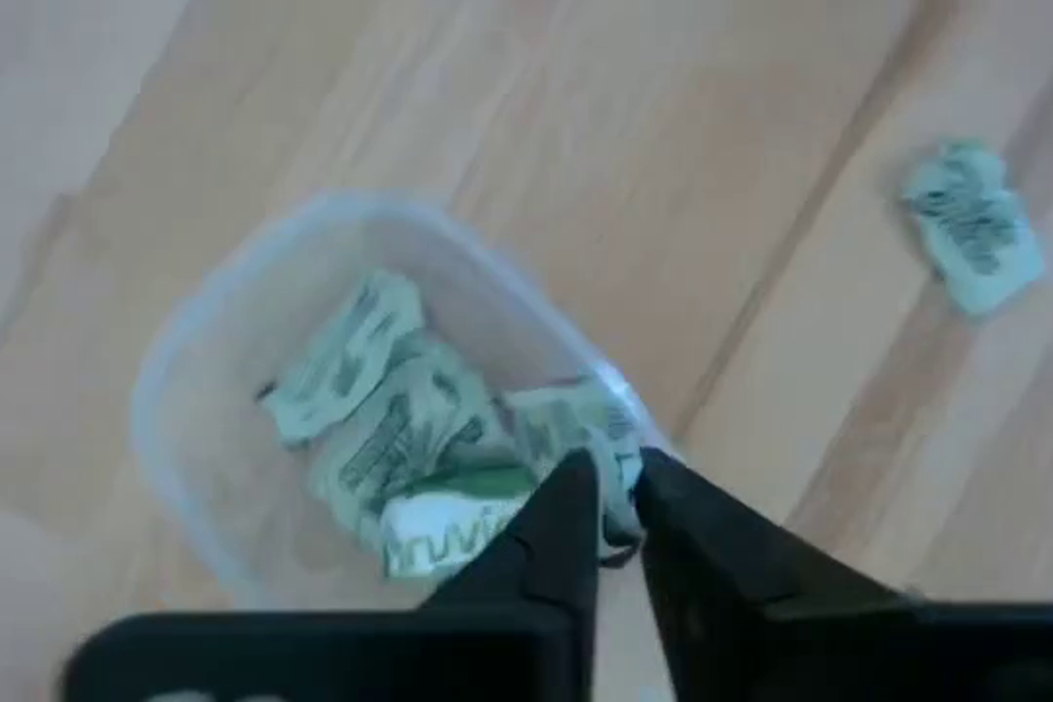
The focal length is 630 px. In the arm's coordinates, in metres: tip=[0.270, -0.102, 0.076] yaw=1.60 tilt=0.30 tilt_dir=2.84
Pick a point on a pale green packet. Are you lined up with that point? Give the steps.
Pale green packet: pixel (584, 433)
Where the gripper would land: (581, 431)
Offset right in the picture ≈ 0.001 m
Offset up in the picture ≈ 0.000 m
Picture right, in the arm's axes = (cos(yaw), sin(yaw)) = (cos(1.60), sin(1.60)) = (-0.029, 1.000)
Picture up, in the arm's axes = (-sin(yaw), cos(yaw)) = (-1.000, -0.029)
Move = offset right * picture right + offset up * picture up = 0.001 * (-0.029, 1.000) + 0.000 * (-1.000, -0.029) = (0.000, 0.001) m
Target = tip + move = (0.270, -0.102) + (0.000, 0.001) = (0.270, -0.101) m
Distance to move = sqrt(0.000^2 + 0.001^2) = 0.001 m
Lined up (within 0.02 m)? 0.001 < 0.02, so yes
